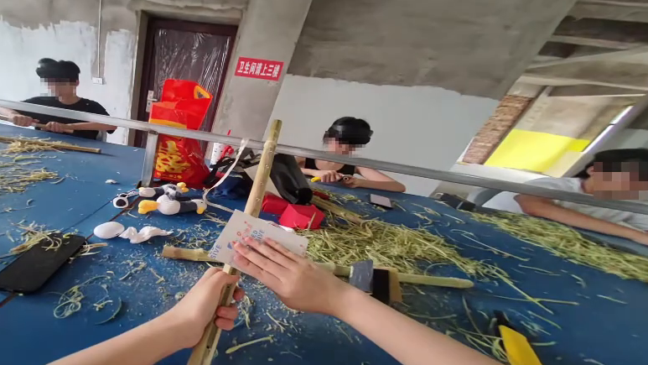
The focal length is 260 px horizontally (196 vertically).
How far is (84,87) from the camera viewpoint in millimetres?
2150

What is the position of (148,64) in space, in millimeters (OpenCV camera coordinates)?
(-1710, -1671, 2296)

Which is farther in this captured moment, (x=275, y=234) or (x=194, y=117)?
(x=194, y=117)

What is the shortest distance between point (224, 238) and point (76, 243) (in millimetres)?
289

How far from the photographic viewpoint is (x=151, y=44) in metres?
2.263

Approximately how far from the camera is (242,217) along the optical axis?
0.437 meters

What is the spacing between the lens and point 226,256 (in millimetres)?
376

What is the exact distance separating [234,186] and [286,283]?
537mm

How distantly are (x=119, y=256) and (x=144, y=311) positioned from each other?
5.76 inches

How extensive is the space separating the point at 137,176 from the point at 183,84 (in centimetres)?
42.8

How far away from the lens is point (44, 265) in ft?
0.942

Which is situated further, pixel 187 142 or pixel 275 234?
pixel 187 142

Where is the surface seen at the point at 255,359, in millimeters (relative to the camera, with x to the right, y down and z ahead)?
(-80, 295, 335)

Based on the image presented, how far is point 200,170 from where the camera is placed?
793 mm

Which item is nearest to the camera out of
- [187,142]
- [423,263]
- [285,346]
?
[285,346]

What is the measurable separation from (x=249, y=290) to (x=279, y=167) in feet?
1.491

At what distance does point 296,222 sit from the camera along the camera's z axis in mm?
711

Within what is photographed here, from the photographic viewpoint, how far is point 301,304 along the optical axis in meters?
0.379

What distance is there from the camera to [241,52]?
2243 mm

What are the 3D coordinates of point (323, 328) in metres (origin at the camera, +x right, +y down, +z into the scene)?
(-0.003, 0.292, 0.445)

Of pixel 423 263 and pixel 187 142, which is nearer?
pixel 187 142

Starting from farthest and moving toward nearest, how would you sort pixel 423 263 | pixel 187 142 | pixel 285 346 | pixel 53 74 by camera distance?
pixel 53 74 → pixel 423 263 → pixel 187 142 → pixel 285 346

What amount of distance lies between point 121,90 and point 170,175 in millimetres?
2524
